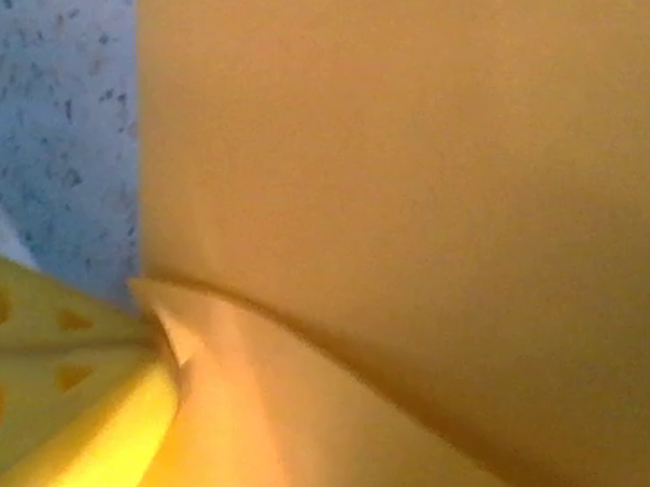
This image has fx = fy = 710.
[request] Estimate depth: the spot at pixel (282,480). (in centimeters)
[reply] That's 9.5 cm.
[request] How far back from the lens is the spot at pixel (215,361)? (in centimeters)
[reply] I'd estimate 10.2 cm.
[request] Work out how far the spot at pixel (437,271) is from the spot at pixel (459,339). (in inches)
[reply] I'd say 0.3 in.
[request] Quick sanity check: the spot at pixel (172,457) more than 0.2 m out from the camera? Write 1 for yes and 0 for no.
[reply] 0
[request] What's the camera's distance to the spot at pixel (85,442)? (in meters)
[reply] Looks like 0.090 m.
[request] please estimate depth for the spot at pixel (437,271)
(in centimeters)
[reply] Approximately 7.7 cm.
